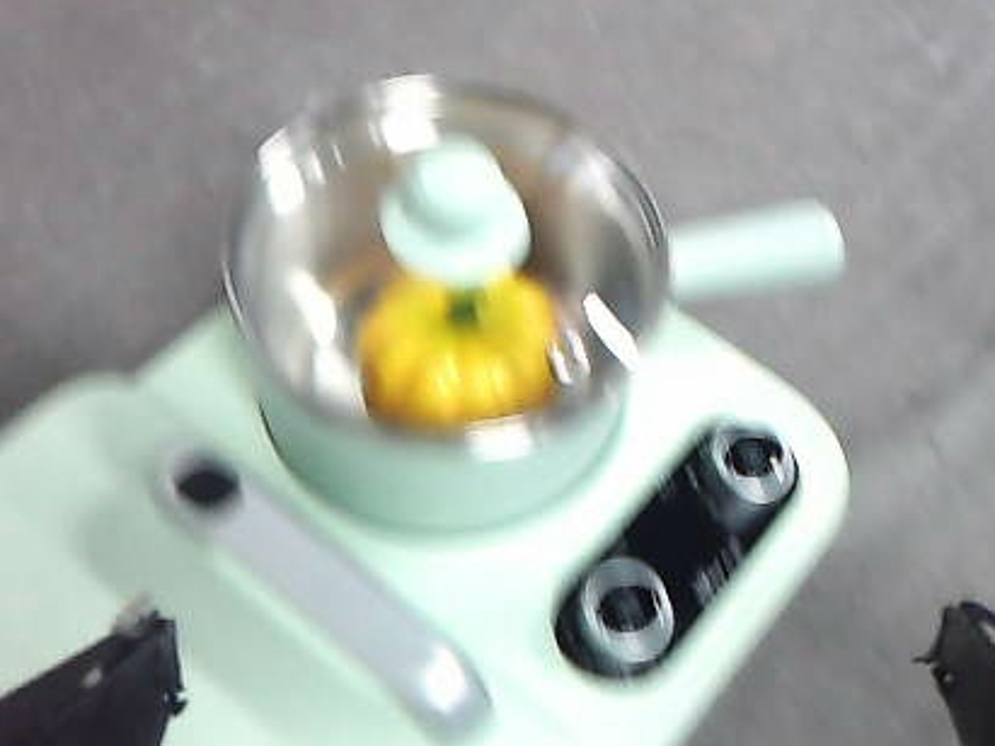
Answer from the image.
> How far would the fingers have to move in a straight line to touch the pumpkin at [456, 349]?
0.292m.
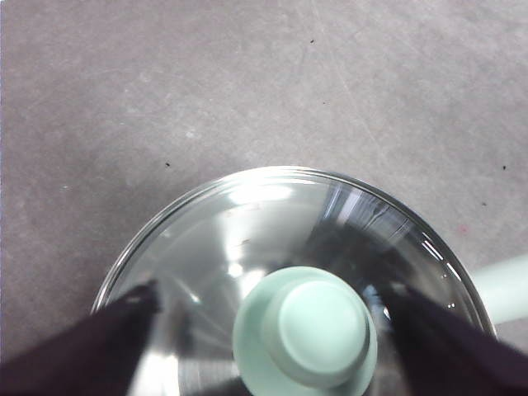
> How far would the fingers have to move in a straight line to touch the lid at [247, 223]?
0.047m.
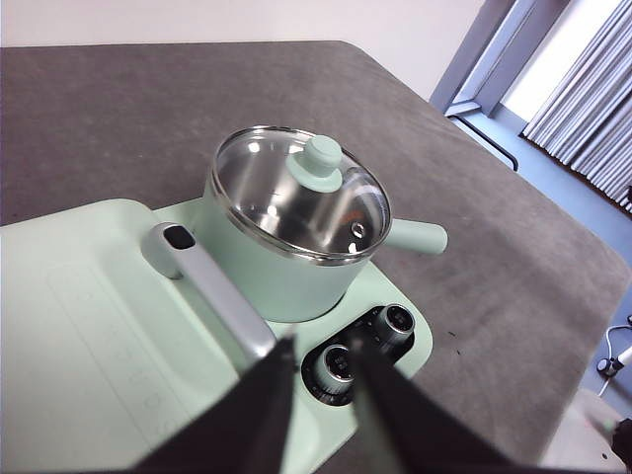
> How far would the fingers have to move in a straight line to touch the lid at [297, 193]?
0.241m.
